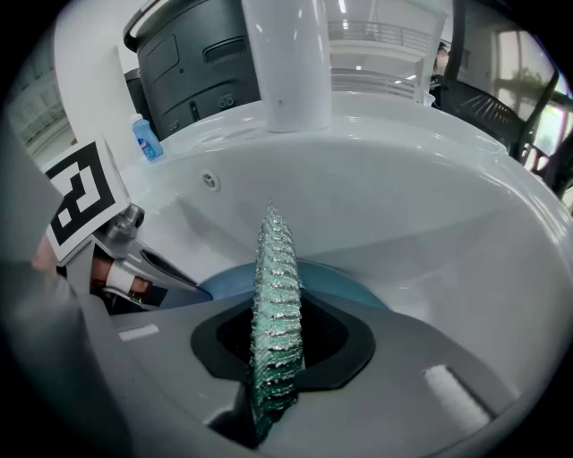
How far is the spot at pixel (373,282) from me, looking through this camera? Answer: around 0.124 m
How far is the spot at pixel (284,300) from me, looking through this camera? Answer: around 0.071 m
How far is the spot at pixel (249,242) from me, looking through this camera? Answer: around 0.169 m
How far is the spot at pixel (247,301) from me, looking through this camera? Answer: around 0.079 m
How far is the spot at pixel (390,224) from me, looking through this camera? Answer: around 0.086 m
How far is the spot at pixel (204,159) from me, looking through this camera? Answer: around 0.116 m
